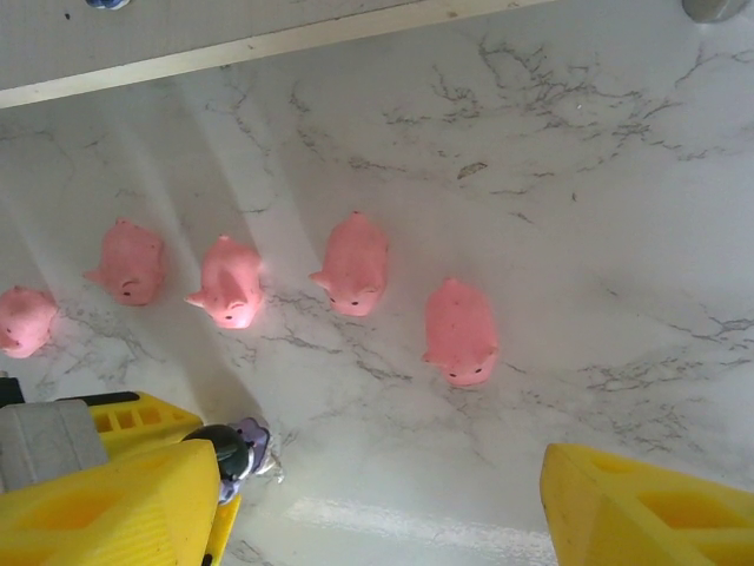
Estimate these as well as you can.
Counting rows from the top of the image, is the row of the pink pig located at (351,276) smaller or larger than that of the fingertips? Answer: Smaller.
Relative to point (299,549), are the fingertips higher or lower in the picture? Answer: Higher.
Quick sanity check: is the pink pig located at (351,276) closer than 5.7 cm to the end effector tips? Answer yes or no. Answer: No.
